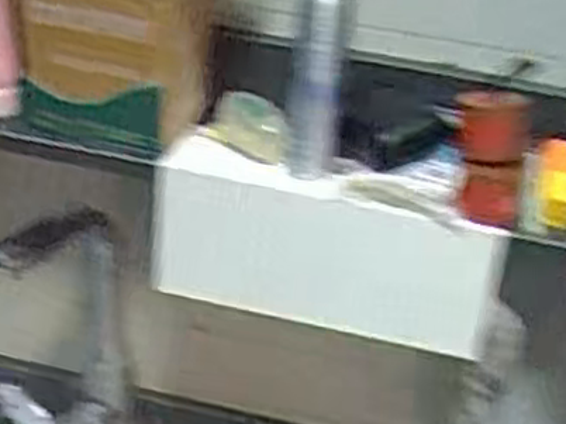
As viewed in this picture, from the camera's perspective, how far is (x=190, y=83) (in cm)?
64.9

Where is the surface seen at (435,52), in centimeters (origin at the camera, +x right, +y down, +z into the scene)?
(11.4, -11.9, 70.6)

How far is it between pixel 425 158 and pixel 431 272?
0.251ft

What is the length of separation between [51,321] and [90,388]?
9.6 cm

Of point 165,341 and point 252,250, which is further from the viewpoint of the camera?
point 165,341

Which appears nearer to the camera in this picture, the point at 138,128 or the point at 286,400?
the point at 138,128

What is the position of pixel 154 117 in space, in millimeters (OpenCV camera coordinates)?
(-86, -64, 653)

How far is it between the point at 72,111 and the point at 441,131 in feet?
0.835

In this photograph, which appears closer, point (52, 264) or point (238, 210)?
point (238, 210)

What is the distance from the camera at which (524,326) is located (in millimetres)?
656

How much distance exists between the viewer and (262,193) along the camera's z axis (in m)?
0.649

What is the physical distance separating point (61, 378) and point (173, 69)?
0.405 metres

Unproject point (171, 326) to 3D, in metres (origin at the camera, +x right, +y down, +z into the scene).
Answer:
(-0.095, 0.097, 0.836)

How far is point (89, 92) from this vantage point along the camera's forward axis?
66.1cm

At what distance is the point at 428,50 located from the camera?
2.311 ft

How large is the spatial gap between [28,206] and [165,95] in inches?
8.59

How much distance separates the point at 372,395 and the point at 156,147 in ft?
0.968

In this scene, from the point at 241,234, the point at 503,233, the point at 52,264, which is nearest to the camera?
the point at 503,233

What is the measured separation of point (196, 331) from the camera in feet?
2.739

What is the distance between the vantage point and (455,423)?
2.554ft

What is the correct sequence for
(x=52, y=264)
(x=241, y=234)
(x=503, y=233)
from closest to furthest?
(x=503, y=233) → (x=241, y=234) → (x=52, y=264)

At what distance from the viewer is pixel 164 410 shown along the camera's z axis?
2.980 ft

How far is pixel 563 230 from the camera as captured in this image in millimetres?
603
